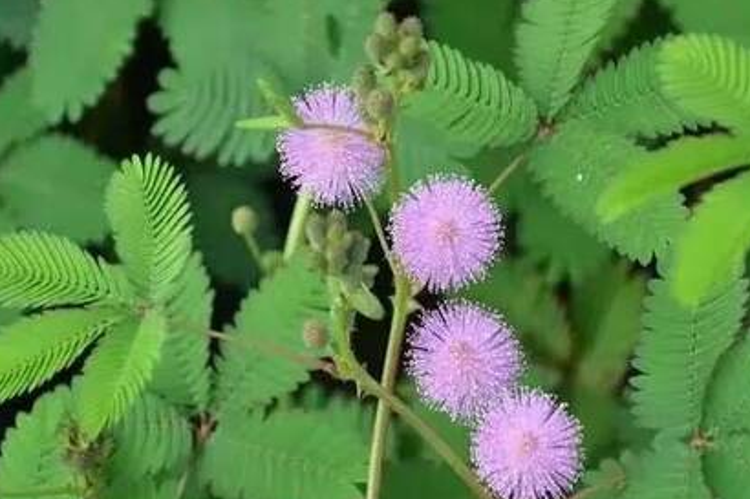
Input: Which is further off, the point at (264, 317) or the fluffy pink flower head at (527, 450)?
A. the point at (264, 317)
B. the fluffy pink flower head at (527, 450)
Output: A. the point at (264, 317)
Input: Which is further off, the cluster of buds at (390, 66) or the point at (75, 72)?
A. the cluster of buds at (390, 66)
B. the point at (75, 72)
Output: B. the point at (75, 72)
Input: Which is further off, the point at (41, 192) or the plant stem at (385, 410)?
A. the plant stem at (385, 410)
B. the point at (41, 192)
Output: B. the point at (41, 192)
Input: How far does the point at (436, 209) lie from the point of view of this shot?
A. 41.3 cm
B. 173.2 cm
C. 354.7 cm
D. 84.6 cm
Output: A. 41.3 cm
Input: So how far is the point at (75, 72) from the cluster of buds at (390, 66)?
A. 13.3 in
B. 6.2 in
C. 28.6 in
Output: B. 6.2 in
